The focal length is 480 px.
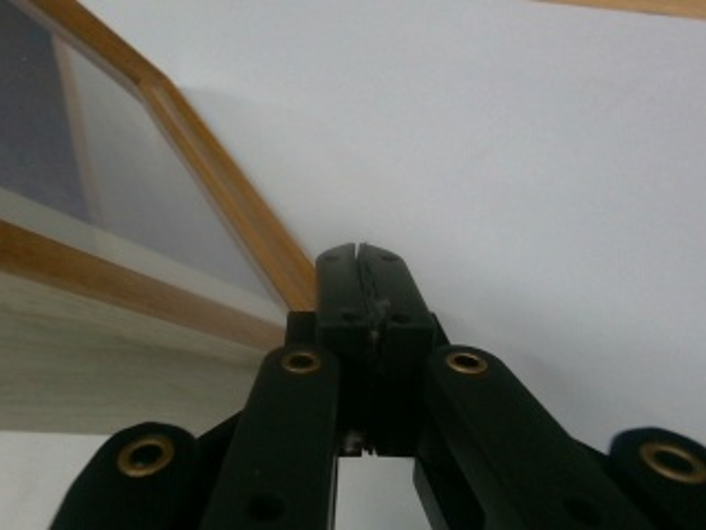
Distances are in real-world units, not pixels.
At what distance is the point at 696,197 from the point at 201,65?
0.279m

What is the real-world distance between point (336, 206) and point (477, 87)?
0.103m

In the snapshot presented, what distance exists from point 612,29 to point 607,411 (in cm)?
21.0

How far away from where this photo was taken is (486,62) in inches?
10.47

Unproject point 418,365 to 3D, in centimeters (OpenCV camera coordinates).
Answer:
(1.1, 1.7, 8.2)

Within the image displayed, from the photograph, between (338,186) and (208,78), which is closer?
(338,186)

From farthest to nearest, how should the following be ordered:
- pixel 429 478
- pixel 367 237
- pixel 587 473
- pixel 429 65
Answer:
pixel 429 65
pixel 367 237
pixel 429 478
pixel 587 473

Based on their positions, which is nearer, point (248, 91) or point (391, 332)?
point (391, 332)

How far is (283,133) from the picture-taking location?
25.7 centimetres

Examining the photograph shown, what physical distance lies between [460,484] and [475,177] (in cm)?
17.0

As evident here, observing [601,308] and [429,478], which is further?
[601,308]

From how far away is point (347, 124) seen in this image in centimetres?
25.4

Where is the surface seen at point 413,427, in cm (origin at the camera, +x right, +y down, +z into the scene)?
(1.0, 2.8, 8.3)

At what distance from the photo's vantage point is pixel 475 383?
0.228 ft

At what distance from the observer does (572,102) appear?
0.239 meters

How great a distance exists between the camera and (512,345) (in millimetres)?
173

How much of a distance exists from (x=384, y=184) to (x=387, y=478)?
12.8 cm

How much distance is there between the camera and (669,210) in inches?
7.76

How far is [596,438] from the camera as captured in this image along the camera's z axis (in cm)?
15.3

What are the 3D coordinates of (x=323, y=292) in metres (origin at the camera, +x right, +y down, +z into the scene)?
(-0.006, 0.005, 0.092)

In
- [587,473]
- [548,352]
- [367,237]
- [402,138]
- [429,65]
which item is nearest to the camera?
[587,473]

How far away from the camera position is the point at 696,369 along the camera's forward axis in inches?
6.36

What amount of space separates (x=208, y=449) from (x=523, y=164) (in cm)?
19.7
